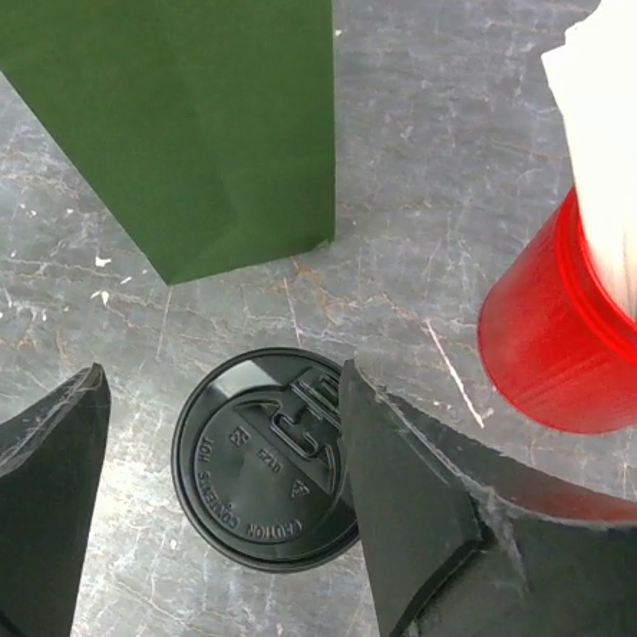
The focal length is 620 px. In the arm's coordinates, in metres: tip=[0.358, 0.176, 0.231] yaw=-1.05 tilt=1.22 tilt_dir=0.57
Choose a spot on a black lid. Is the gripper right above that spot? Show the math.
Black lid: at (260, 472)
Spot straight below the gripper: (259, 437)
Gap right in the image ≈ 0.001 m
Gap up in the image ≈ -0.013 m
Image right, in the arm's axes = (cos(yaw), sin(yaw)) = (cos(-1.05), sin(-1.05)) = (0.498, -0.867)
Image up, in the arm's axes = (-sin(yaw), cos(yaw)) = (0.867, 0.498)
Move = gap right × image right + gap up × image up = 0.001 × (0.498, -0.867) + (-0.013) × (0.867, 0.498) = (-0.011, -0.007) m
New position = tip + move = (0.358, 0.176) + (-0.011, -0.007) = (0.347, 0.169) m
Distance to move = √((-0.011)² + (-0.007)²) = 0.013 m
Lined up (within 0.02 m)? 0.013 < 0.02, so yes
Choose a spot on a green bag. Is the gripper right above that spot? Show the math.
Green bag: at (162, 58)
Spot straight below the gripper: (259, 437)
Gap right in the image ≈ -0.025 m
Gap up in the image ≈ 0.121 m
Image right, in the arm's axes = (cos(yaw), sin(yaw)) = (cos(-1.05), sin(-1.05)) = (0.498, -0.867)
Image up, in the arm's axes = (-sin(yaw), cos(yaw)) = (0.867, 0.498)
Move = gap right × image right + gap up × image up = -0.025 × (0.498, -0.867) + 0.121 × (0.867, 0.498) = (0.092, 0.082) m
New position = tip + move = (0.358, 0.176) + (0.092, 0.082) = (0.450, 0.258) m
Distance to move = √(0.092² + 0.082²) = 0.123 m
Lined up (within 0.02 m)? 0.123 ≥ 0.02, so no
